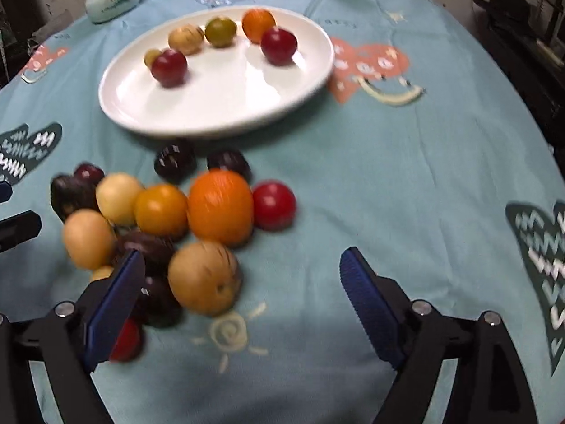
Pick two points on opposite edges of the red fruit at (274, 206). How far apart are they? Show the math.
Real span ~ 3.1 cm
Edges: (273, 180), (276, 229)
Span in pixels = sqrt((276 - 273)**2 + (229 - 180)**2) = 49 px
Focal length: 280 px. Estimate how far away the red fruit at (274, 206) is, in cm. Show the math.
Depth = focal length * real span / span in pixels = 280 * 3.1 / 49 = 17.7 cm
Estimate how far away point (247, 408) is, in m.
0.11
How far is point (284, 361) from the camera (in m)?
0.13
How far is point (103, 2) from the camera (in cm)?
46.6
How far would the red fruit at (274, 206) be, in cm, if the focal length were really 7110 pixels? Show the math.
Depth = focal length * real span / span in pixels = 7110 * 3.1 / 49 = 449.8 cm
